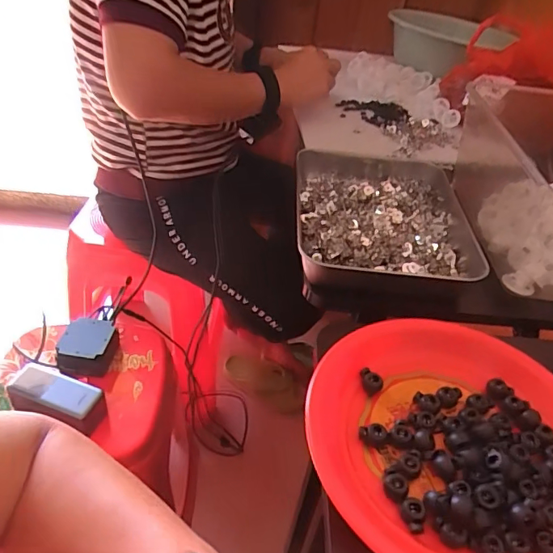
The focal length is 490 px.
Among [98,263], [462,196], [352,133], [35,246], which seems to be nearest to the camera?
[462,196]

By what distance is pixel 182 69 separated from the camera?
649mm

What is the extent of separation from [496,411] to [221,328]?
976 millimetres

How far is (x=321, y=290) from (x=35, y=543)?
320 millimetres

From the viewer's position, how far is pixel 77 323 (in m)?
0.795

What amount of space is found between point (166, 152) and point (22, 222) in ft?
3.714

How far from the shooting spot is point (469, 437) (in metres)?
0.372

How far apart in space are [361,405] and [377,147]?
1.676 feet

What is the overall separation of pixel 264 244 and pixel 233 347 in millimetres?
379

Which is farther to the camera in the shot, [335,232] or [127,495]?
[335,232]

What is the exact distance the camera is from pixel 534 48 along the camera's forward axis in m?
0.837

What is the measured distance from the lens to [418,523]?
325 mm

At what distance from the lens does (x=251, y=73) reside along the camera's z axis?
0.714 meters

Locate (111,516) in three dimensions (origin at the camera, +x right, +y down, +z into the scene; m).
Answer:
(-0.100, 0.146, 0.298)

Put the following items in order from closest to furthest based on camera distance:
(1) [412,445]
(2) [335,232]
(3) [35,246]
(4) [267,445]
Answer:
(1) [412,445], (2) [335,232], (4) [267,445], (3) [35,246]

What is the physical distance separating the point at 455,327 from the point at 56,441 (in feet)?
1.134

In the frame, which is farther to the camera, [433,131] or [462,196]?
[433,131]

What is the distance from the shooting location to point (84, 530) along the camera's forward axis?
0.296 meters

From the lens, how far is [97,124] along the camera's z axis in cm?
82.6

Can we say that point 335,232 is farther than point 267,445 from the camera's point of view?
No

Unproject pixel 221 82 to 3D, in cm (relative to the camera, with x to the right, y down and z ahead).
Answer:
(-7.7, -27.2, 68.4)

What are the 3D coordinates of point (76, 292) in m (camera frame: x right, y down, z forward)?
(-0.418, 0.033, 1.023)

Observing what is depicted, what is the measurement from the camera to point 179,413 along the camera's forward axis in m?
1.139
